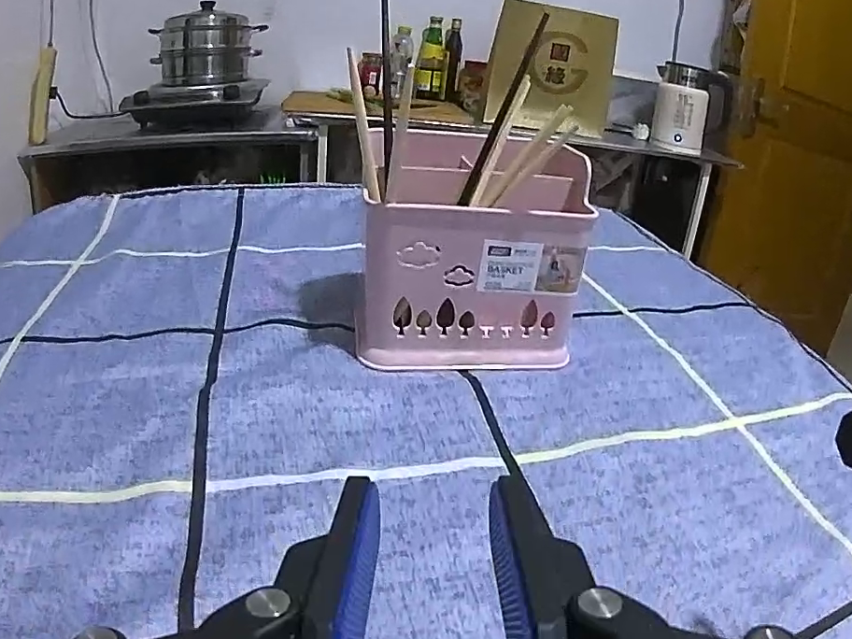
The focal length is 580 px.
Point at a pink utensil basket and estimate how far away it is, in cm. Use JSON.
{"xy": [458, 284], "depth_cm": 35.5}
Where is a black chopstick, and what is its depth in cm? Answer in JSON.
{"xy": [500, 123], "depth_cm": 34.7}
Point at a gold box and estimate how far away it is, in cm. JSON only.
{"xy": [577, 48], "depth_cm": 118.2}
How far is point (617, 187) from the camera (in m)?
1.677
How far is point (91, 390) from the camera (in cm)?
30.8
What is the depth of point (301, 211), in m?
0.607
